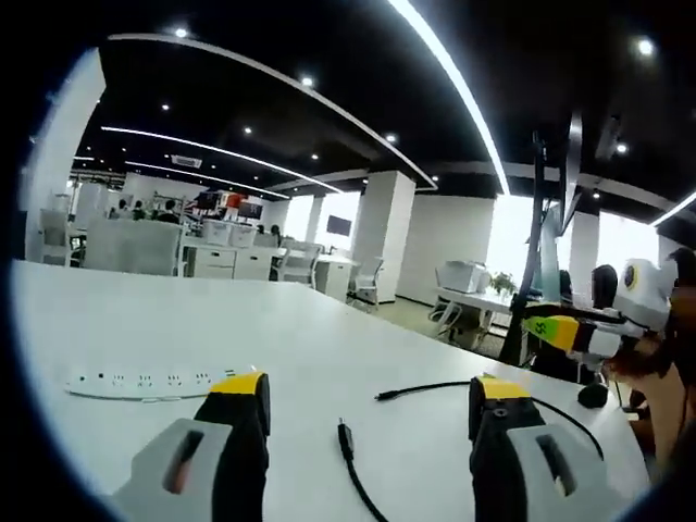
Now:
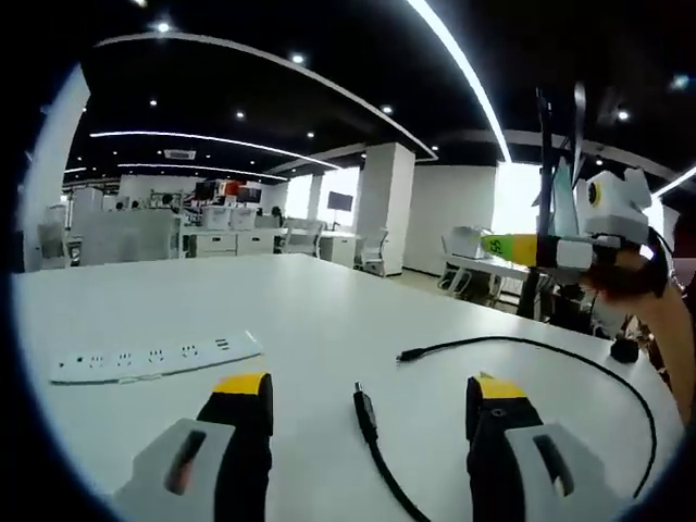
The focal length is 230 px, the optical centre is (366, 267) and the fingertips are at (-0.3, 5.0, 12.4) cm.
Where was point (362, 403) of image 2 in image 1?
[344, 434]
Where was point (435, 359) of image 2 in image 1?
[412, 399]
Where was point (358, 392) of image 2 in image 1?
[341, 424]
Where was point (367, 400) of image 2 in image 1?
[348, 432]
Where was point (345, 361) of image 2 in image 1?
[331, 397]
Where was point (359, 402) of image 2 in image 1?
[342, 433]
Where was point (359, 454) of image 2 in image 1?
[339, 477]
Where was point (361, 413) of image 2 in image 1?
[342, 444]
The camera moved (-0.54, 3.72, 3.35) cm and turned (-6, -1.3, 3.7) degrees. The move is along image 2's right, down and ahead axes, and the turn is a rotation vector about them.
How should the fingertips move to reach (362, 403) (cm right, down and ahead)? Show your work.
In image 1: (344, 434)
Lens distortion: too large to triangulate
Depth by eye ≈ 18.3 cm
Right of the camera ≈ -0.3 cm
Down from the camera ≈ 12.3 cm
Offset = (right, down, depth) - fingertips = (-0.3, 12.3, 18.3) - (-0.3, 5.0, 12.4) = (0.0, 7.3, 5.9) cm
Would the fingertips close on that exact spot? no
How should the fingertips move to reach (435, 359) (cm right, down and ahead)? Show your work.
In image 1: (412, 399)
Lens distortion: too large to triangulate
Depth by eye ≈ 31.1 cm
Right of the camera ≈ 10.3 cm
Down from the camera ≈ 13.5 cm
Offset = (right, down, depth) - fingertips = (10.3, 13.5, 31.1) - (-0.3, 5.0, 12.4) = (10.6, 8.5, 18.7) cm
Would the fingertips close on that exact spot? no
